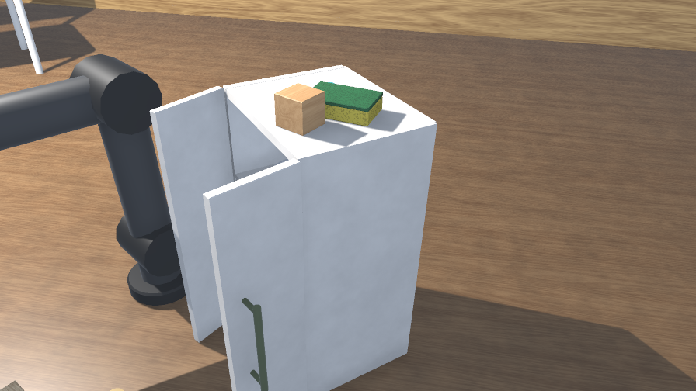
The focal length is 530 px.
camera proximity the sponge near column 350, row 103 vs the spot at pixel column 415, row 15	the sponge near column 350, row 103
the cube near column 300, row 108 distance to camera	69.0 cm
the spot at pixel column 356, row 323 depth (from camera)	88.9 cm
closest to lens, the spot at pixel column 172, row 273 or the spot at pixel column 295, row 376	the spot at pixel column 295, row 376
